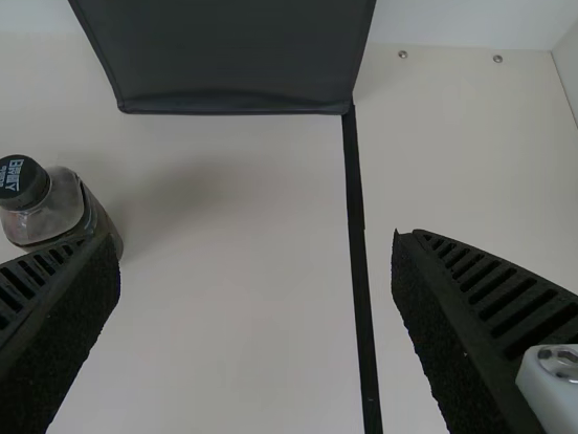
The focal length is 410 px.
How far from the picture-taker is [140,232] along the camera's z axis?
454 mm

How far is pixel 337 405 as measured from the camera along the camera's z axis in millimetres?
392

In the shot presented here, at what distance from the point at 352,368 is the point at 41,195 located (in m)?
0.32

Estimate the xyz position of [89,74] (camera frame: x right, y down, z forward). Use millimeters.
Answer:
(-267, -190, 543)

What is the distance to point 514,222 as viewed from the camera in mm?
486

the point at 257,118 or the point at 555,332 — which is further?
the point at 257,118

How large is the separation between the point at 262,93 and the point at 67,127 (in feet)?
0.81

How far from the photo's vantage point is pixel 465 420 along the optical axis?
0.239 feet

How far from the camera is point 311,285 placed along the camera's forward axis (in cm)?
43.9

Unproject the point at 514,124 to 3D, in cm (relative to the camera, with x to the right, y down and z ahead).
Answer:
(30.1, -12.3, 54.7)

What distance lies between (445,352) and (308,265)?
368 millimetres

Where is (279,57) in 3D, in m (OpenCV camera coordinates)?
(-0.011, -0.172, 0.443)

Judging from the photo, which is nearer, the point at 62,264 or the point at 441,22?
the point at 62,264

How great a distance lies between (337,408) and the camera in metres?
0.39

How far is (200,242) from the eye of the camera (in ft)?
1.48

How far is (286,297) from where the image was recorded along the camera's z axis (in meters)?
0.43

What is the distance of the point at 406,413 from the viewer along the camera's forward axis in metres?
0.39

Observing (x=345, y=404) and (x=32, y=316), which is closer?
(x=32, y=316)

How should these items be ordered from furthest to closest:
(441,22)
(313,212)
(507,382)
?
1. (441,22)
2. (313,212)
3. (507,382)

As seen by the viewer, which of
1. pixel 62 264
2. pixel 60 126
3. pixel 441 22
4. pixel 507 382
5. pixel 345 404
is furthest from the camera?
pixel 441 22

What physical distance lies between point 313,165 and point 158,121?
0.20m

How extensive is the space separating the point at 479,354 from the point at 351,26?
15.93 inches

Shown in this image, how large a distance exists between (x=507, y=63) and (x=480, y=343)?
2.099ft
